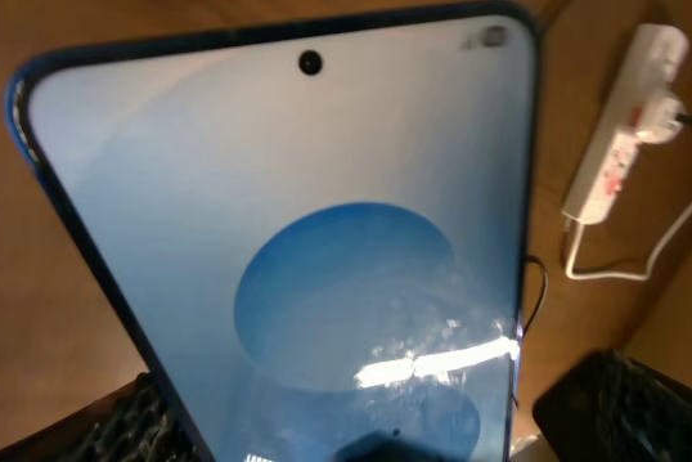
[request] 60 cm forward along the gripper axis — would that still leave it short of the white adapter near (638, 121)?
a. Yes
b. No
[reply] b.
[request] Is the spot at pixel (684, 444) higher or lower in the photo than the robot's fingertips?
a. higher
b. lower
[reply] b.
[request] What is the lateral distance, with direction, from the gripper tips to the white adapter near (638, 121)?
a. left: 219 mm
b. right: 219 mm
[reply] b.
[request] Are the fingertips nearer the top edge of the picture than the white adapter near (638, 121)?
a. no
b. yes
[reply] a.
